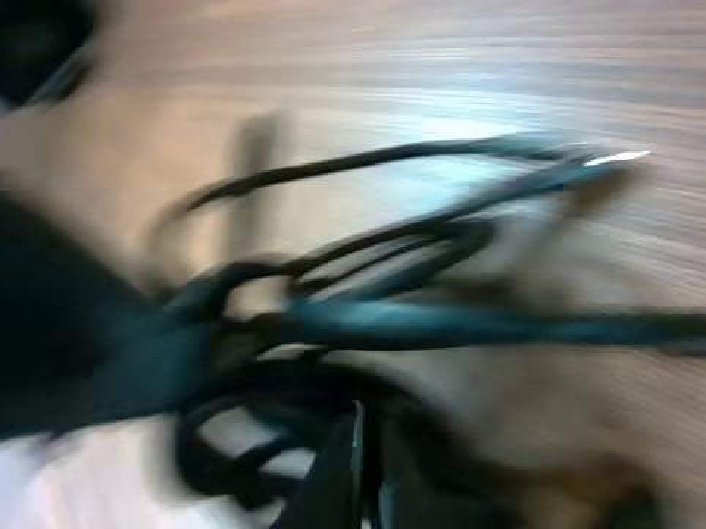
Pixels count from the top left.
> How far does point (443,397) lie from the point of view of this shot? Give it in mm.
~184mm
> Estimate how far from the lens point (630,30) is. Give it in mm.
~164mm
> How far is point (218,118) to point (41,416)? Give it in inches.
~11.7in
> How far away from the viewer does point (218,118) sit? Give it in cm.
~35.0cm
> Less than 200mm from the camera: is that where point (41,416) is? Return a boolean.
true
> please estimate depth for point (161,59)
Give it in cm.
~44.7cm
